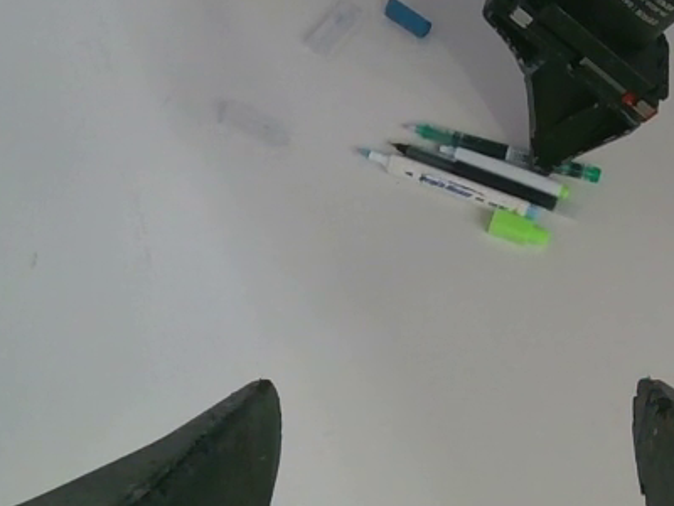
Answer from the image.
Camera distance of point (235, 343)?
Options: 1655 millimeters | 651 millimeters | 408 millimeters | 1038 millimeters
408 millimeters
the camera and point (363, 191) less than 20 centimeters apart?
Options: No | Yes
No
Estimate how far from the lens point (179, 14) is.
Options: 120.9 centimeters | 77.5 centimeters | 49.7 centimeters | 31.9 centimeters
49.7 centimeters
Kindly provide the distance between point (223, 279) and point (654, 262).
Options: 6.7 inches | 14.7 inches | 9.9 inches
9.9 inches
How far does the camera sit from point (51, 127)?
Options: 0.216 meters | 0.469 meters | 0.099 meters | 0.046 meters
0.469 meters
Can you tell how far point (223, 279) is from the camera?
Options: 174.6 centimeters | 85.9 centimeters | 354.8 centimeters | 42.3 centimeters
42.3 centimeters
